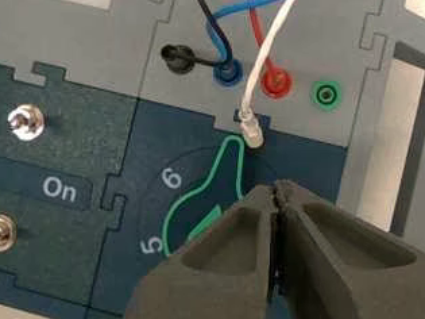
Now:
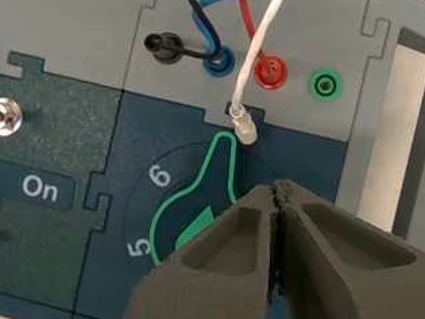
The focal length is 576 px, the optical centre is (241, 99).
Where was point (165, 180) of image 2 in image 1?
[176, 182]
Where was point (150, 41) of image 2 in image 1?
[166, 51]
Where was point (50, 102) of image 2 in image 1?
[70, 108]
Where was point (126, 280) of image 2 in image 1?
[138, 276]
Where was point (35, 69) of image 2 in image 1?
[57, 78]
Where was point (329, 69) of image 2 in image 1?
[330, 79]
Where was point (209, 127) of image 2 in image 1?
[218, 133]
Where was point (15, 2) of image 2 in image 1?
[40, 16]
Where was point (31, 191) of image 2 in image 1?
[51, 191]
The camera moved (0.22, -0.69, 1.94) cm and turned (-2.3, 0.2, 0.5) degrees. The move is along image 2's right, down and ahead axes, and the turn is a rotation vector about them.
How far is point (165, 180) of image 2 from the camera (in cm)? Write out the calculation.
Same point in image 1: (176, 182)
Lens distortion: small
Corrected for the turn = (176, 182) rotated by (2.3, -0.2, -0.5) degrees = (175, 159)
Shift in y = 159 − 180 = -21 px
Pixels from centre = 159 − 99 = 60 px
Depth = (focal length × move down − pixels from centre × move ahead) ÷ shift = (576 × (-0.69) − 60 × 1.94) ÷ (-21) = (-397.44 − 116.4) ÷ (-21) = -513.84 ÷ (-21) = 24.5 cm
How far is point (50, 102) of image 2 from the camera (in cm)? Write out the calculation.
Same point in image 1: (70, 108)
Lens distortion: small
Corrected for the turn = (70, 108) rotated by (2.3, -0.2, -0.5) degrees = (68, 86)
Shift in x = 68 − 50 = 18 px
Pixels from centre = 68 − 241 = -173 px
Depth = (focal length × move right − pixels from centre × move ahead) ÷ shift = (576 × 0.22 − (-173) × 1.94) ÷ 18 = (126.72 − (-335.62)) ÷ 18 = 462.34 ÷ 18 = 25.7 cm
